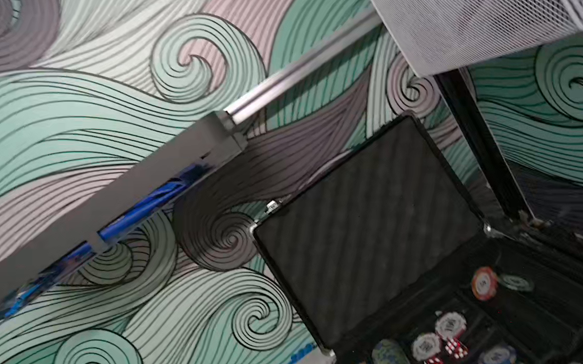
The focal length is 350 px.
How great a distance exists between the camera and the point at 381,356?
1.437 feet

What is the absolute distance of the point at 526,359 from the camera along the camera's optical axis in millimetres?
324

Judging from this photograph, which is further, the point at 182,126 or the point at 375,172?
the point at 182,126

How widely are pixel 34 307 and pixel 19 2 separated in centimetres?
44.8

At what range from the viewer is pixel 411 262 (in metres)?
0.53

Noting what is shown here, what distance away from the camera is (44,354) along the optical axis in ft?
2.08

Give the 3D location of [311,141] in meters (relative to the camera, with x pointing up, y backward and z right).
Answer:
(0.065, -0.599, 0.037)

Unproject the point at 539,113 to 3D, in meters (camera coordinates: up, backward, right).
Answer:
(0.083, -0.436, 0.321)

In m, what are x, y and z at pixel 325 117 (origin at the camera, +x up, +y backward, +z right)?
(0.102, -0.592, 0.060)

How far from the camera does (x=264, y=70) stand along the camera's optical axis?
578 mm

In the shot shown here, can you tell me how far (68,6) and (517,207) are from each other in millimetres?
749

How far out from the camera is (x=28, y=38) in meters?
0.54

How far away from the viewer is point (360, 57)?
57.5 centimetres

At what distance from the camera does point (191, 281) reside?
63.5 centimetres

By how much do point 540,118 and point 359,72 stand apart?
0.27 meters

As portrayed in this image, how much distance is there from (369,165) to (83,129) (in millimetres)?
453

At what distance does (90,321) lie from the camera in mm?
630

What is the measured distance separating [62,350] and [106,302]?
114 mm

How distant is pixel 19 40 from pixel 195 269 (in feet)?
1.39

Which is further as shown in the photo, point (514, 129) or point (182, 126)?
point (182, 126)

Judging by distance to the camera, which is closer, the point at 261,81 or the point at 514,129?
the point at 514,129
